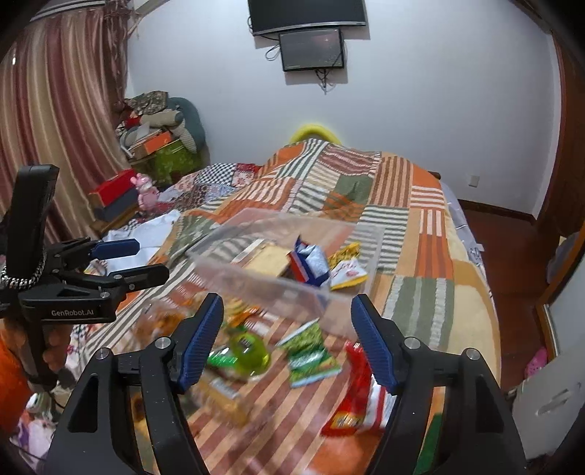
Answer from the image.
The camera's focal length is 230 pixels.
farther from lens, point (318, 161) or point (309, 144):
Point (309, 144)
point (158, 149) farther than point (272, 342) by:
1064 mm
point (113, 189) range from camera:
884 mm
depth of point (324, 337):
256 mm
